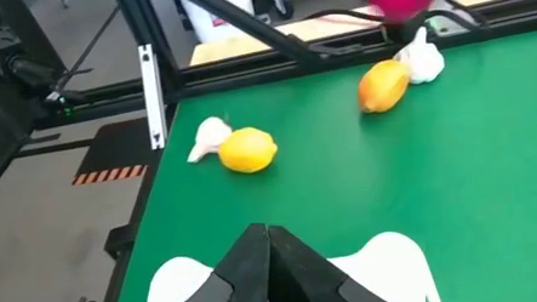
1. gripper to the yellow lemon at column 383, row 84: go left or go right? Tell me briefly.
Right, no doubt.
2. Depth of the yellow lemon at column 383, row 84 from the viewer? Tell me briefly.
Roughly 46.0cm.
